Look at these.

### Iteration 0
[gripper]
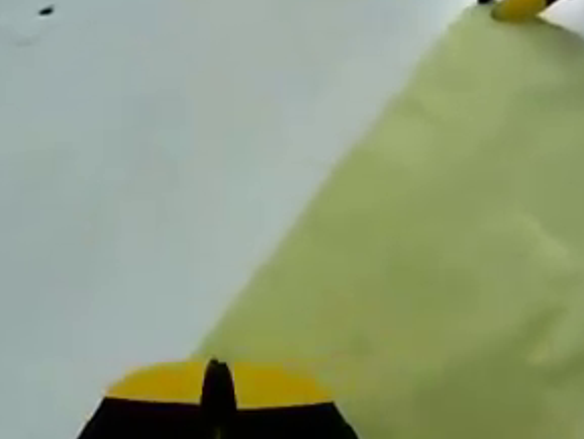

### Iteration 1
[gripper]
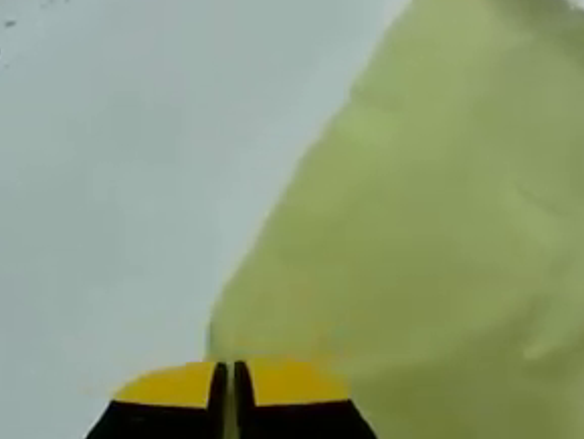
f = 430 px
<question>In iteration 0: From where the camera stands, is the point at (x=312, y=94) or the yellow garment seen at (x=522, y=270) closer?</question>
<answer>The yellow garment seen at (x=522, y=270)</answer>
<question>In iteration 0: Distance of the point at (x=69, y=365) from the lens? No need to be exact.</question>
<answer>118 mm</answer>
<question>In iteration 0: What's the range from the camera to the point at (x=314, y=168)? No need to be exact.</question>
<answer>175 mm</answer>
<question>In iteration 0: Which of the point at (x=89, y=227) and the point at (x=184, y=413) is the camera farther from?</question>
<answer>The point at (x=89, y=227)</answer>
